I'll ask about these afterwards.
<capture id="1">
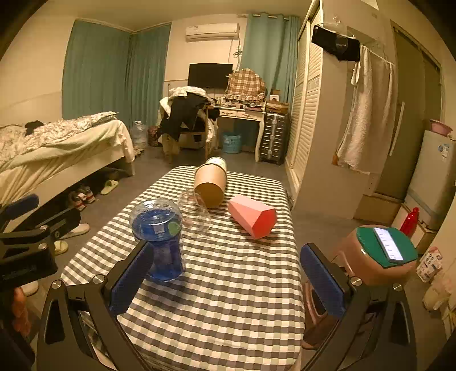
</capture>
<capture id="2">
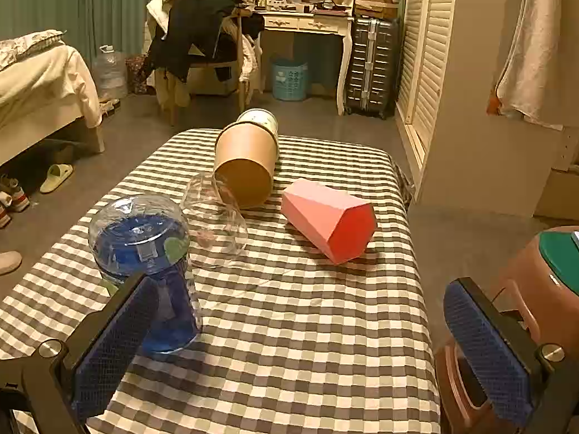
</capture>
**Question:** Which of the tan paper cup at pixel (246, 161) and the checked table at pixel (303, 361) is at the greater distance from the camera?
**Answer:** the tan paper cup

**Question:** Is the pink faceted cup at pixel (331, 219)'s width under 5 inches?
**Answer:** yes

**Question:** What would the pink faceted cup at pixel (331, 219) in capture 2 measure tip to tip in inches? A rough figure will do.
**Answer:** 4 inches

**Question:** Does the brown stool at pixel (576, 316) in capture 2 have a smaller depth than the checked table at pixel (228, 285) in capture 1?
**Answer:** no

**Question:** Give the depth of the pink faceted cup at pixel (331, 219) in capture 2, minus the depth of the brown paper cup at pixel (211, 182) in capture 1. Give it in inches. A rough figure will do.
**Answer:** -3 inches

